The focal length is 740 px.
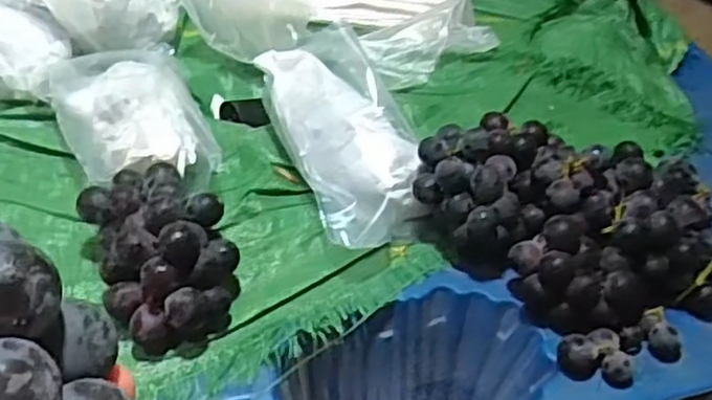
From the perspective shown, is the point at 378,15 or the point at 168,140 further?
the point at 378,15

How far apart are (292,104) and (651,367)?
41.1cm

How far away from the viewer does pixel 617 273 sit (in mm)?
617

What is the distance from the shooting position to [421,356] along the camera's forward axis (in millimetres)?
699

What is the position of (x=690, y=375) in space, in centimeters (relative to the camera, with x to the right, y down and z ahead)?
(28.0, 14.7, 62.4)

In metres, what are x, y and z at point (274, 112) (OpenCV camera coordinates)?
(-0.083, -0.090, 0.763)

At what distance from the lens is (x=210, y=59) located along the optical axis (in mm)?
925

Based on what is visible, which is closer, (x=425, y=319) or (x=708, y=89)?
(x=425, y=319)

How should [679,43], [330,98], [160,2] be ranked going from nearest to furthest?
[330,98] < [160,2] < [679,43]

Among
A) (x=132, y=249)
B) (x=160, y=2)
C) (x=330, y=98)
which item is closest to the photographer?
(x=132, y=249)

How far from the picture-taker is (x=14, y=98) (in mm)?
796

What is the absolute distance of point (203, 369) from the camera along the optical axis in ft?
1.92

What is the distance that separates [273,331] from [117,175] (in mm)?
189

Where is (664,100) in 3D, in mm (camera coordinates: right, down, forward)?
(368, -119, 889)

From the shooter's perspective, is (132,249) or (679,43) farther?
(679,43)

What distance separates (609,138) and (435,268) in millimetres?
306

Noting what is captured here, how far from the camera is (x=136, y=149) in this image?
25.10 inches

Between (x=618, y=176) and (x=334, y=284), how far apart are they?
0.28m

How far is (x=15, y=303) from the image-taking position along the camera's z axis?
181mm

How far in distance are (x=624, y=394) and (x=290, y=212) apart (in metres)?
0.34

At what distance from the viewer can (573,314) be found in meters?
0.62

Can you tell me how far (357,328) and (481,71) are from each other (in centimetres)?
41.8

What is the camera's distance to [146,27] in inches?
33.24
